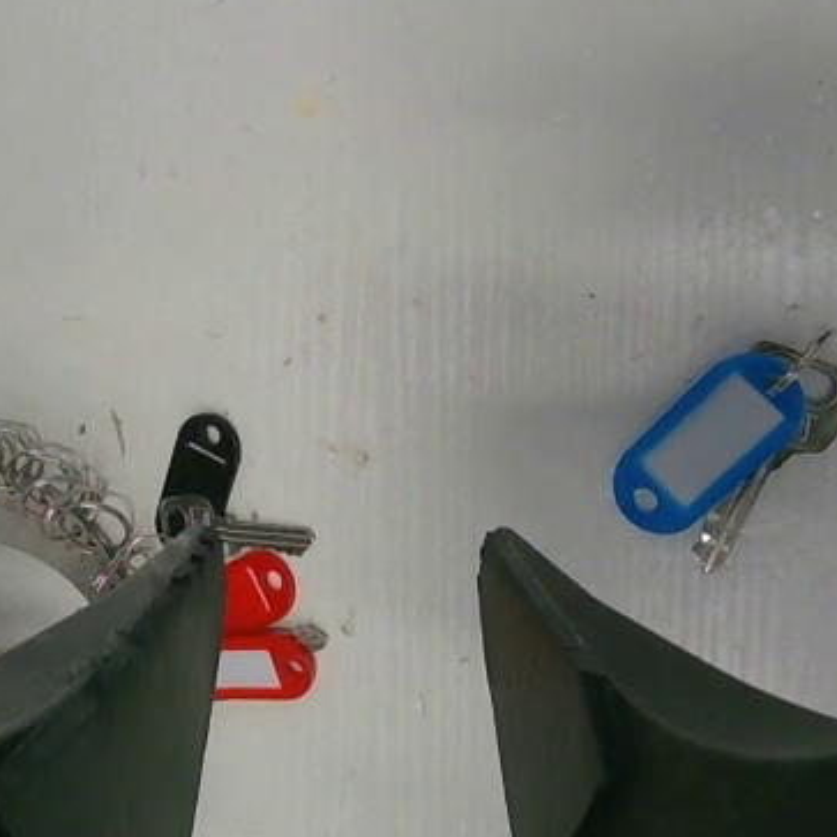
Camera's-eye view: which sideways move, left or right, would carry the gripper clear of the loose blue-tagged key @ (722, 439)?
Left.
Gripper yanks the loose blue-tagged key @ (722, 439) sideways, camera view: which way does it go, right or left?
Left.
